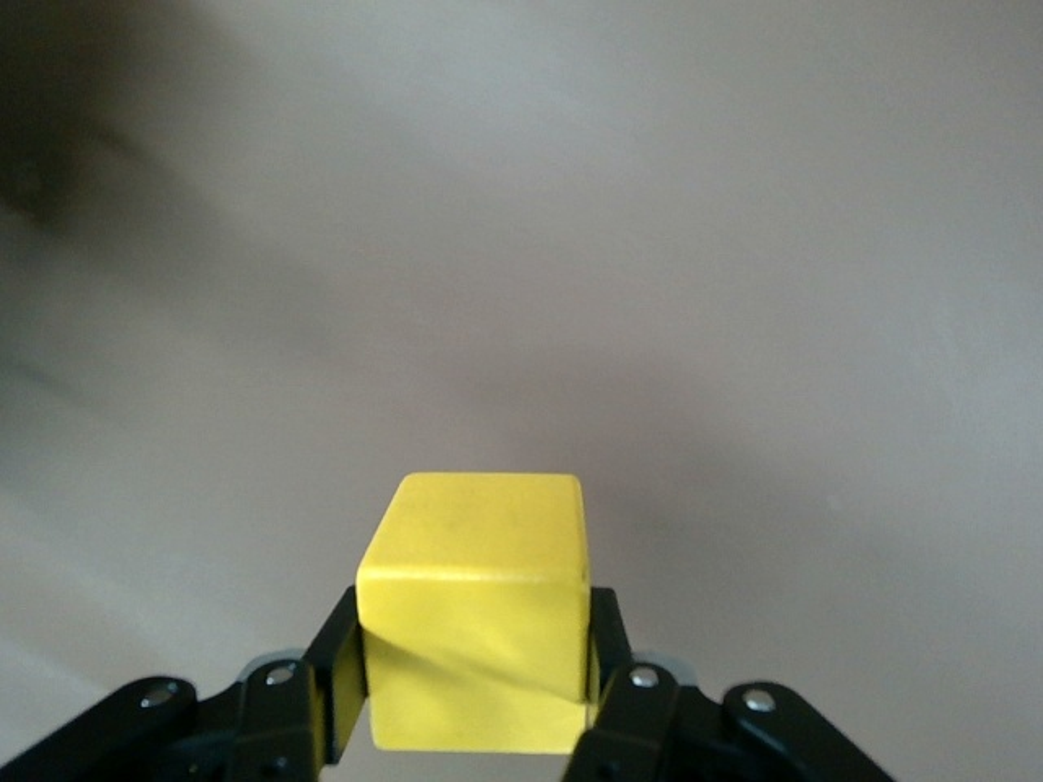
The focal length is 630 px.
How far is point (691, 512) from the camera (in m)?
0.401
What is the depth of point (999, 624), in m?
0.399
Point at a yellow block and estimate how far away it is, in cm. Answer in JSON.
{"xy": [473, 582], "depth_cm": 12.7}
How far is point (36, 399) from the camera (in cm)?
42.6
